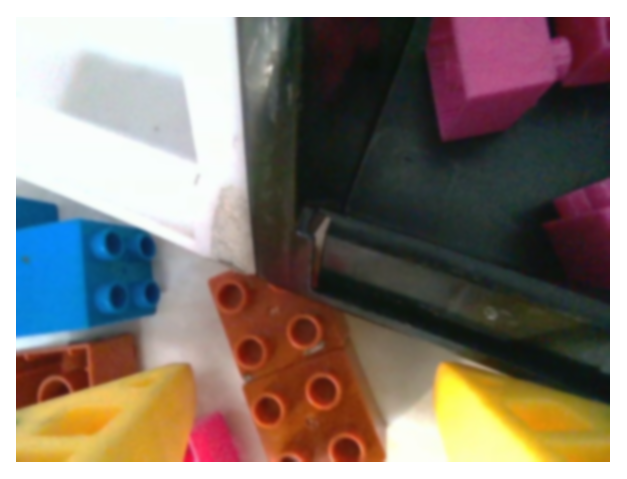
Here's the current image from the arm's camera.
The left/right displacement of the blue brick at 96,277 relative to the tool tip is 64 mm to the left.
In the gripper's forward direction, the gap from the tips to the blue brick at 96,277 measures 23 mm.
